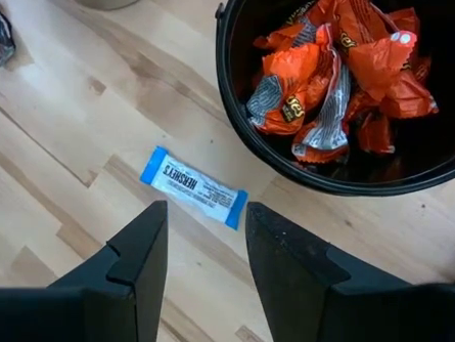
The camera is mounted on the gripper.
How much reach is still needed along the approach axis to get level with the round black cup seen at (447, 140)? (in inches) 3.1 inches
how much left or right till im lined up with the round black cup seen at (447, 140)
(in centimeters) right by 13.5 centimeters
